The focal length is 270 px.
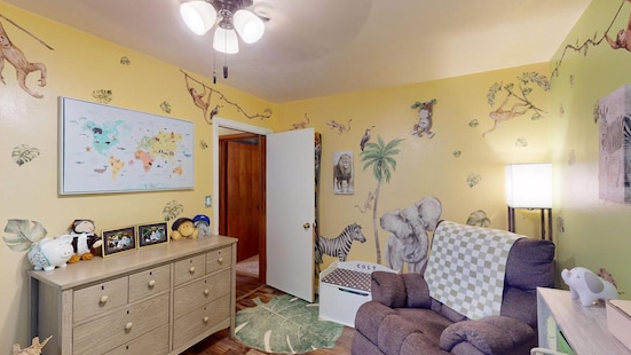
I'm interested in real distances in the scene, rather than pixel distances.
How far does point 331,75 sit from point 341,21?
0.88m

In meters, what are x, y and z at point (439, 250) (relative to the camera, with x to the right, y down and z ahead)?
(0.94, 0.55, 1.97)

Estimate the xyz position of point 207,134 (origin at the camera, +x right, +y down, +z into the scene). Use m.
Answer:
(-1.02, -0.41, 2.65)

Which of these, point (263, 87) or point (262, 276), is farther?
point (262, 276)

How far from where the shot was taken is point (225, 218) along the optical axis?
4.17m

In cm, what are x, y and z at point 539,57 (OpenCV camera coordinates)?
(176, -93, 197)

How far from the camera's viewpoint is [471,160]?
2.35 meters

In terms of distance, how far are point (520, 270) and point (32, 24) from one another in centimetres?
322

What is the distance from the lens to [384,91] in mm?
2761

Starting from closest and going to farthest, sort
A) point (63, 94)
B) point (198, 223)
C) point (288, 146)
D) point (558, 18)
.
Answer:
1. point (558, 18)
2. point (63, 94)
3. point (198, 223)
4. point (288, 146)

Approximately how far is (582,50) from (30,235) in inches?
131

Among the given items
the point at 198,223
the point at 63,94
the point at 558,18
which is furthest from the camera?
the point at 198,223

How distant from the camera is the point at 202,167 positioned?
2620 mm

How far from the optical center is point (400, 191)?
8.83ft

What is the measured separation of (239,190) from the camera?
4.44 metres

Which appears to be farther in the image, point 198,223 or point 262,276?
point 262,276

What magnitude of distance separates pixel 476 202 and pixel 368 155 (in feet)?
3.72

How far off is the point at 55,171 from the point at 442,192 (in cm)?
291

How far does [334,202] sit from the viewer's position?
3.09 meters

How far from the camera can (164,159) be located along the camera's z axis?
7.54 ft

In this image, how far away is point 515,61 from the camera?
2.04 m

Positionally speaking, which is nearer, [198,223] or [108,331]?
[108,331]

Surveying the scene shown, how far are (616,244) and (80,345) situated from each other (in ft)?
8.71
